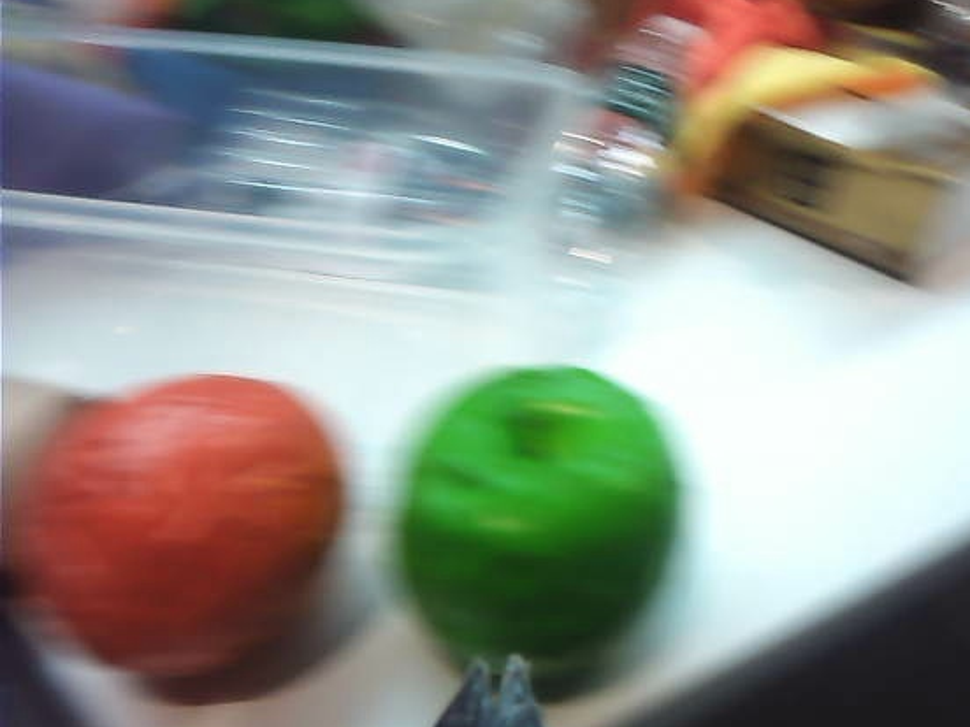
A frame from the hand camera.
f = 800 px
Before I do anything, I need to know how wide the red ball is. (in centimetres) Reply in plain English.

The red ball: about 7.2 centimetres.

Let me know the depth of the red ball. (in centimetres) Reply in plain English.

17.8 centimetres from the camera.

